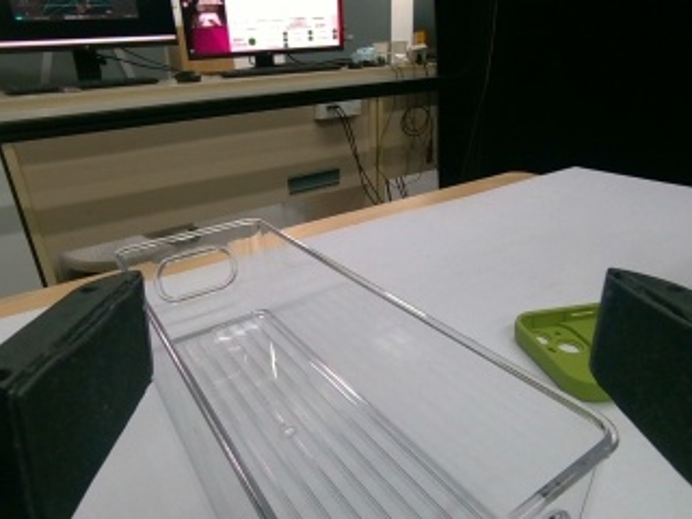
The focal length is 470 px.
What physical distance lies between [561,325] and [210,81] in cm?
142.5

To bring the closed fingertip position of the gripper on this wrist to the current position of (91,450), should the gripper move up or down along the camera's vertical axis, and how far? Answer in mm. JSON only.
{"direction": "down", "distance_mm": 22}

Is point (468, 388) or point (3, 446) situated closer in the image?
point (3, 446)

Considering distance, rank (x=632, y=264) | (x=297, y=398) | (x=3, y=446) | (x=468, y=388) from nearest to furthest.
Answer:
(x=3, y=446) < (x=468, y=388) < (x=297, y=398) < (x=632, y=264)

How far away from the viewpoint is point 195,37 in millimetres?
1685

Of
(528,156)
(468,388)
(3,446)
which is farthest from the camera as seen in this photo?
(528,156)

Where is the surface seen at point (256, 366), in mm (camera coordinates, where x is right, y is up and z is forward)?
(-56, -67, 289)

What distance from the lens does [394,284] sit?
1.281 ft

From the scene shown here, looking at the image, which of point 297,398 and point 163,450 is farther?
point 297,398

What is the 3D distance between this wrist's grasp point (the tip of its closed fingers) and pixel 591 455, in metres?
0.079

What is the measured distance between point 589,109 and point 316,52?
3.447 ft

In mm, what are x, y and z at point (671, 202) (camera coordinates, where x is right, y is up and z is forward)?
(369, 65, 551)

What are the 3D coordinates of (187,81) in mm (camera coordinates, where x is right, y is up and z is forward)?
(-497, 556, 1431)

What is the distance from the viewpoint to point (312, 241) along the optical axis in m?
0.486

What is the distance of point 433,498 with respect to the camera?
19.9 cm

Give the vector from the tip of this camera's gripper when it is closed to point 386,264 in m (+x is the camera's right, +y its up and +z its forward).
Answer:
(0.032, 0.003, 0.310)

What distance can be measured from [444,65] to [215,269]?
4.433 ft

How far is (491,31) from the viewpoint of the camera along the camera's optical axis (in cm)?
142.7

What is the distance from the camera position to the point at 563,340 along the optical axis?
304 millimetres

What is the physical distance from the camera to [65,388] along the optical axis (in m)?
0.063

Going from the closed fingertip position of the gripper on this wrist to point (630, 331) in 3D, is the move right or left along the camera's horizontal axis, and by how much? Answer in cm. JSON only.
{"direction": "right", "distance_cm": 4.7}

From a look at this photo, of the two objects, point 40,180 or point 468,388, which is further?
point 40,180

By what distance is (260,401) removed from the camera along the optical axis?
0.260m

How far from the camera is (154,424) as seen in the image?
9.68 inches

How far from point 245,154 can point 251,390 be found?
1.341 meters

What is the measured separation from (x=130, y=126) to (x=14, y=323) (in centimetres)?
77.5

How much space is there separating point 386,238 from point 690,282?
0.253 m
